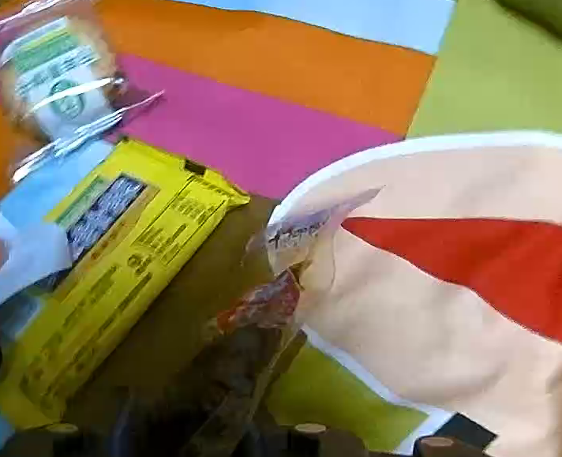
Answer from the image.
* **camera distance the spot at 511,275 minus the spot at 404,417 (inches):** 1.4
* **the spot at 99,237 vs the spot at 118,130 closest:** spot at 99,237
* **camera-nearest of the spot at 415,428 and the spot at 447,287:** spot at 415,428
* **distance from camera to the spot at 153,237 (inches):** 7.4
